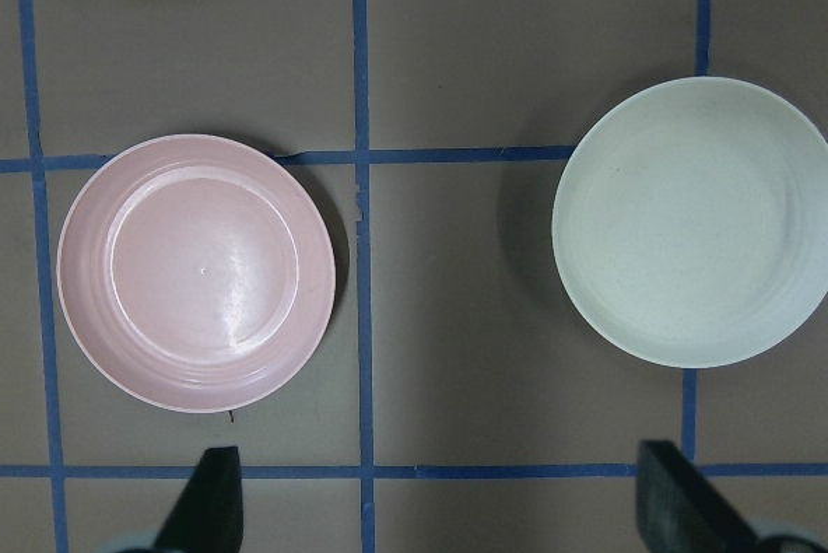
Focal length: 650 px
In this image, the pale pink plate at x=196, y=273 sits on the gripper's left.
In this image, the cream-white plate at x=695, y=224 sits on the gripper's right.
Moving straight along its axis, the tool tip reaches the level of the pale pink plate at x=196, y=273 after 32.6cm.
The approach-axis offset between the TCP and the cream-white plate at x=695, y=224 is 31.2cm.
